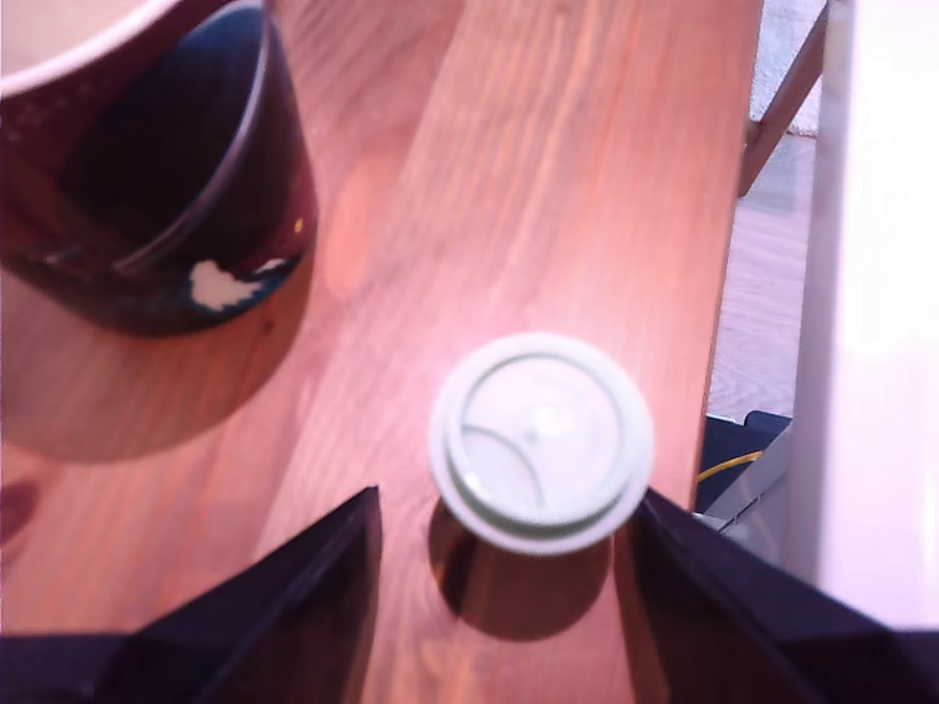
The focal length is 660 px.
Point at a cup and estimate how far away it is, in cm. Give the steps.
Position in the image: (543, 439)
Endpoints: (430, 443), (653, 443)
Size in the image = 653 - 430 = 223 px
Physical size ≈ 3.6 cm
Depth = focal length × physical size / size in the image = 660 × 3.6 / 223 = 10.7 cm
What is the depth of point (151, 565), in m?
0.136
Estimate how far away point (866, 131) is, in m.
0.166
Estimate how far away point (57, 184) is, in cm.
9.9
